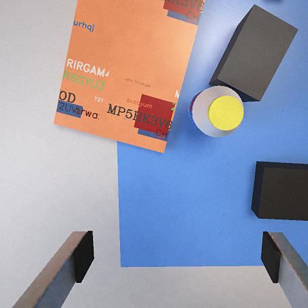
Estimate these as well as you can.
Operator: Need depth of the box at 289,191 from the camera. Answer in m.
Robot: Approximately 0.357 m
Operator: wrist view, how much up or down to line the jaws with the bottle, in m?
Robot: Up 0.058 m
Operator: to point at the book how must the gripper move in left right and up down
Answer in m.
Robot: Left 0.065 m and up 0.107 m
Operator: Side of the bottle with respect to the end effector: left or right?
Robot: Right
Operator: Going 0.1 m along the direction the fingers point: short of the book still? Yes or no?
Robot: Yes
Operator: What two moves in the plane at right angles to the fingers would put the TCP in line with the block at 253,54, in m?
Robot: Right 0.080 m and up 0.115 m
